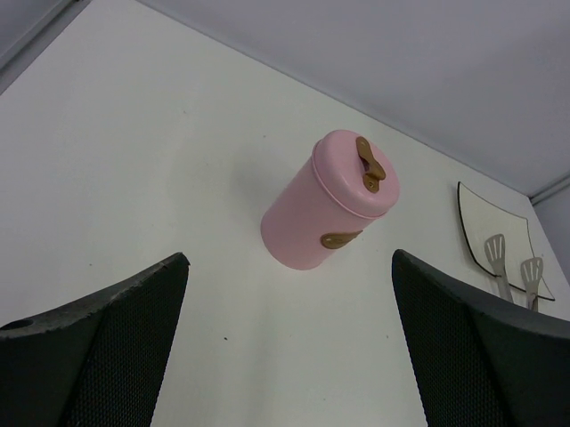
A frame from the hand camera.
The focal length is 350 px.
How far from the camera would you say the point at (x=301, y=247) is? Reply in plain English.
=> Somewhere near 42.8 cm.
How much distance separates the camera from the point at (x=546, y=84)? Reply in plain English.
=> About 72.7 cm from the camera.
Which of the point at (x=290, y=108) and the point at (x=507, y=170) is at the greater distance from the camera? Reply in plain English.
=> I think the point at (x=507, y=170).
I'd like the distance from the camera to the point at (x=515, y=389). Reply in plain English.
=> I'd estimate 6.6 cm.
